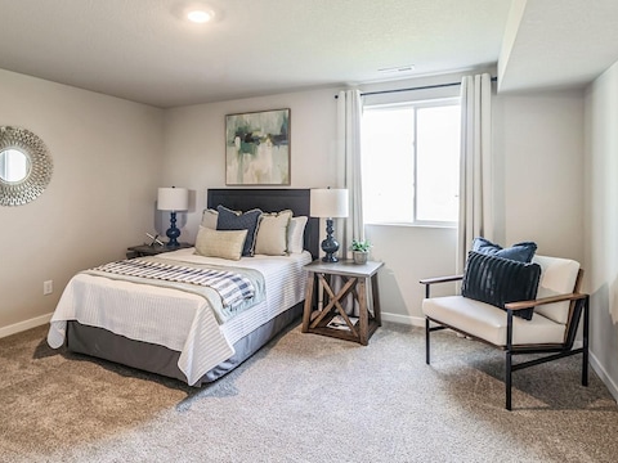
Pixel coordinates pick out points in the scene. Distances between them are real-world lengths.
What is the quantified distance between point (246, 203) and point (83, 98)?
1982mm

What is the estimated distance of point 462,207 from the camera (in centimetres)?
369

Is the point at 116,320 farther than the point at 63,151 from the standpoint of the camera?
No

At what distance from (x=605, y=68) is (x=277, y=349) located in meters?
2.97

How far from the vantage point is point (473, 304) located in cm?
302

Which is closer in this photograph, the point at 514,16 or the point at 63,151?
the point at 514,16

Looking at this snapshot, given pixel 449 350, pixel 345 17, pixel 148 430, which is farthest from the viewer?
pixel 449 350

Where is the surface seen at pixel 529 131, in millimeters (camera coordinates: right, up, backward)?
(1778, 811, -3594)

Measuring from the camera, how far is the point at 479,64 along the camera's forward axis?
3598mm

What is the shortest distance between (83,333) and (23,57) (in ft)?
7.11

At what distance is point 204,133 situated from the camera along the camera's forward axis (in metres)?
4.87

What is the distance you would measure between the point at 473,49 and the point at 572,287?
1.79 m

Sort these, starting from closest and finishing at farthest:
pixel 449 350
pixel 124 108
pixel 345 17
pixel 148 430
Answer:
1. pixel 148 430
2. pixel 345 17
3. pixel 449 350
4. pixel 124 108

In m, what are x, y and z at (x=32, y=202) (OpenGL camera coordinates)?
(-2.53, 0.27, -3.63)

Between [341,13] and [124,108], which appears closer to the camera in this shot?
[341,13]

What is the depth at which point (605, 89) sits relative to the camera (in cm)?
296

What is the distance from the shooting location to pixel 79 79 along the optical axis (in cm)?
367

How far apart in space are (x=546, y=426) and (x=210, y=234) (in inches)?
113

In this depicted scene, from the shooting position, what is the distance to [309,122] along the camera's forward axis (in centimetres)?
430

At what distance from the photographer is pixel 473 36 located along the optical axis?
292 centimetres

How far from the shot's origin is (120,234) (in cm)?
459

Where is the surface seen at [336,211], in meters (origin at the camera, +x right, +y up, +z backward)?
(0.24, 0.18, -3.82)

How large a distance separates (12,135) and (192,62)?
171 centimetres
